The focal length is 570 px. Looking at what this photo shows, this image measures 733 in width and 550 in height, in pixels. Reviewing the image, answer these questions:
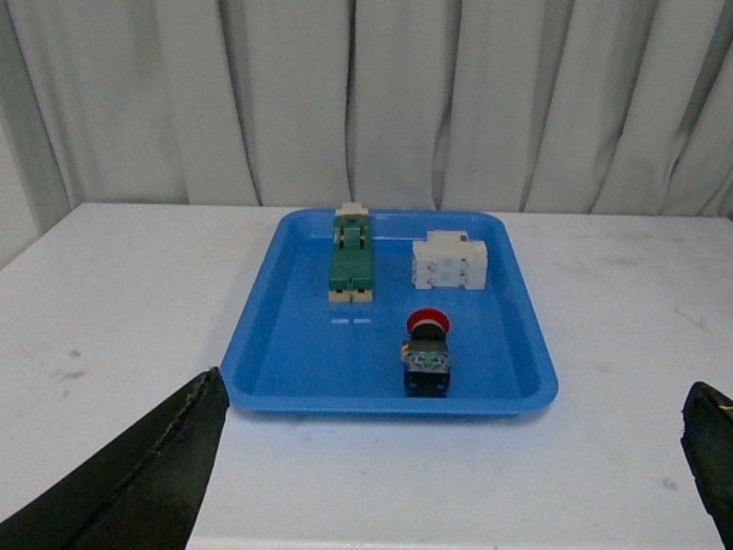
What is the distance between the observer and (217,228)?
70.0 cm

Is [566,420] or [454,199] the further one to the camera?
[454,199]

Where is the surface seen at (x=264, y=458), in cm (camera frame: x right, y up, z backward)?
(-7.1, -12.9, -40.6)

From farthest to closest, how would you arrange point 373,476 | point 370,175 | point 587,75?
point 370,175 → point 587,75 → point 373,476

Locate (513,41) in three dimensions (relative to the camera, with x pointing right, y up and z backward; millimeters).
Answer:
(158, 250, -590)

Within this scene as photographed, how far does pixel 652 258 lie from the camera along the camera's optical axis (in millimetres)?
634

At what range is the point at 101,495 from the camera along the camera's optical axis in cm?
7.1

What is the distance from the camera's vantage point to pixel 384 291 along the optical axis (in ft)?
1.908

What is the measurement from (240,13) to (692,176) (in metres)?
0.568

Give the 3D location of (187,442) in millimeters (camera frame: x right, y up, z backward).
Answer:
(-27, -25, -87)

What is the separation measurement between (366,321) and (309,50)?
30.3 cm

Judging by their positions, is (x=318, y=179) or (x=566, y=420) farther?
(x=318, y=179)

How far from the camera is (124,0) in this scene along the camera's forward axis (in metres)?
0.600

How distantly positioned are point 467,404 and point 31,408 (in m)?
0.335

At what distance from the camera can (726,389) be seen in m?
0.459

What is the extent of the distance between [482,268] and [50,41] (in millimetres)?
533

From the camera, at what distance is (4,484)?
39.4 cm

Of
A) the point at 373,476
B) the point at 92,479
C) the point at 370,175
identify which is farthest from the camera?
the point at 370,175

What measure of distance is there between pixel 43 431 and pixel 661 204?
711mm

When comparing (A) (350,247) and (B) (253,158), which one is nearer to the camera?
(A) (350,247)

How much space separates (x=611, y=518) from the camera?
1.182 feet

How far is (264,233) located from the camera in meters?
0.693

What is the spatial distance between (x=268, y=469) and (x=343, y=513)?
6.4 centimetres
